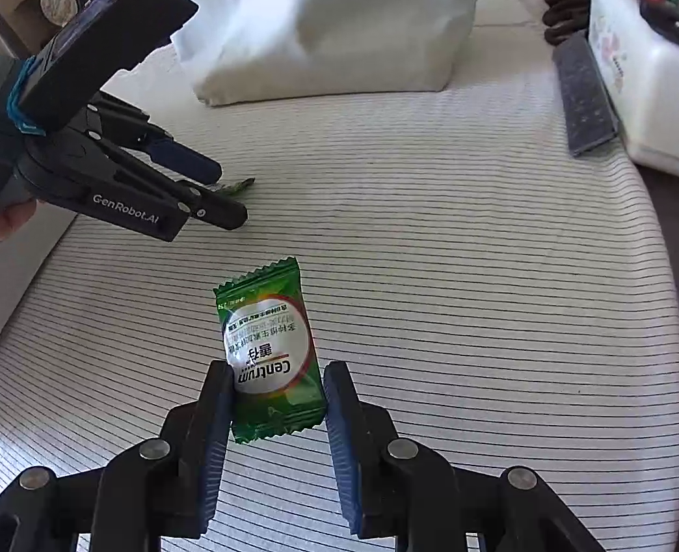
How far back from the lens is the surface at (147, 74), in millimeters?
477 mm
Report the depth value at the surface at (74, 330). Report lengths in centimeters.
22.8 cm
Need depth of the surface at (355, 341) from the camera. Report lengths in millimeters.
190 mm
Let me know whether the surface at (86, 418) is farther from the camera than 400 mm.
Nope
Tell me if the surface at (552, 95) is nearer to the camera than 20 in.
Yep
